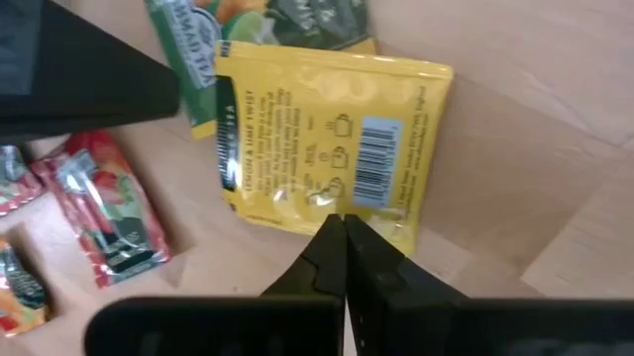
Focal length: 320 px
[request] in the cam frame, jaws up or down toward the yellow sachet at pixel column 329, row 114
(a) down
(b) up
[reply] (b)
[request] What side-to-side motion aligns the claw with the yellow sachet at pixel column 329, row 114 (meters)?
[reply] left by 0.006 metres
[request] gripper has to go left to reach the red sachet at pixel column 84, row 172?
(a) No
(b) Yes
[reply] (b)
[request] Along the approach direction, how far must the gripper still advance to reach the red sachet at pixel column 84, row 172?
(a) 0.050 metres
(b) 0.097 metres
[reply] (a)
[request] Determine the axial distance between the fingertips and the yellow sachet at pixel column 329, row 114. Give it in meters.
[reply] 0.006 metres
